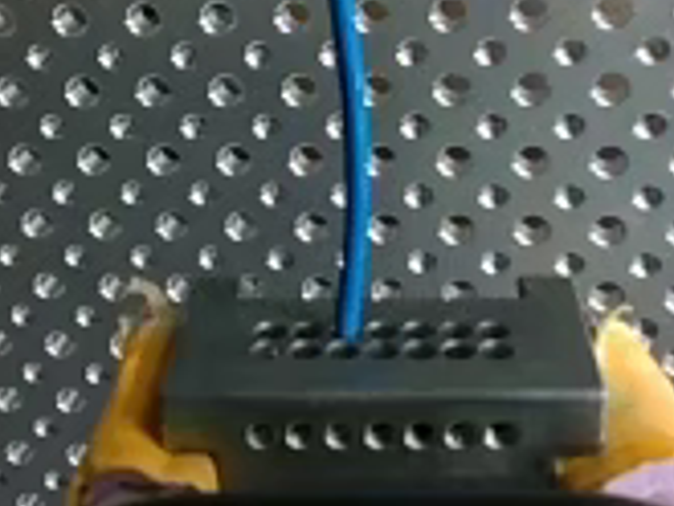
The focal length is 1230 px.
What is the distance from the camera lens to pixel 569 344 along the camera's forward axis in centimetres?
11.9

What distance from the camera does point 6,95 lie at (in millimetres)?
338

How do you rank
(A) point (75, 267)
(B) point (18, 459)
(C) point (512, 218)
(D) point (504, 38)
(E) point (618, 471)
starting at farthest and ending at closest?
(B) point (18, 459) > (A) point (75, 267) > (C) point (512, 218) > (D) point (504, 38) > (E) point (618, 471)

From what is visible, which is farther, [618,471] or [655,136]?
[655,136]

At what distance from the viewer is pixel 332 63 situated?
0.32 metres

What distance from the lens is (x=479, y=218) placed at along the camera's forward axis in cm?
33.0

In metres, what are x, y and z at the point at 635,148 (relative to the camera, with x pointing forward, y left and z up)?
(0.314, -0.077, 0.027)

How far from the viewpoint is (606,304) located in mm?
339

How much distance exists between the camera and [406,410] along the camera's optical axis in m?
0.11

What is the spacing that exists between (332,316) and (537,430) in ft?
0.08

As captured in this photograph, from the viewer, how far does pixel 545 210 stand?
0.33 meters

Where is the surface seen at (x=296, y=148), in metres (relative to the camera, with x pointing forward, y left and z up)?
(0.330, 0.011, 0.028)

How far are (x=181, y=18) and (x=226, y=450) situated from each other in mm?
216

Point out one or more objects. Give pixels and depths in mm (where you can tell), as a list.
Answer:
- black connector (381, 385): 115 mm
- blue cable (341, 22)

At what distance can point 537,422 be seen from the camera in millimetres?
114

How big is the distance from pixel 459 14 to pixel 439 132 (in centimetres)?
3.2

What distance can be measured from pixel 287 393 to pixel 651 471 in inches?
1.35

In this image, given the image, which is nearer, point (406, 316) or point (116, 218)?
point (406, 316)
